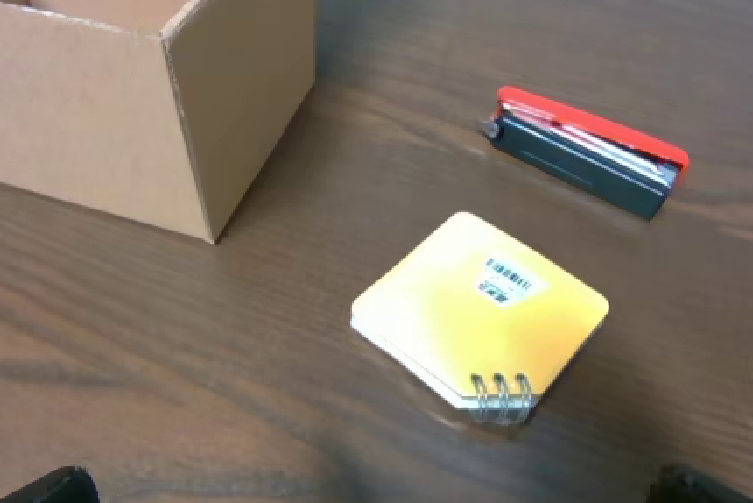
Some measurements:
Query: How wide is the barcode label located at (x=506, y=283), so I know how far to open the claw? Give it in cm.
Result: About 2.2 centimetres.
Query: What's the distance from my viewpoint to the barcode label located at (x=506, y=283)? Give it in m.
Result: Estimated at 0.238 metres.
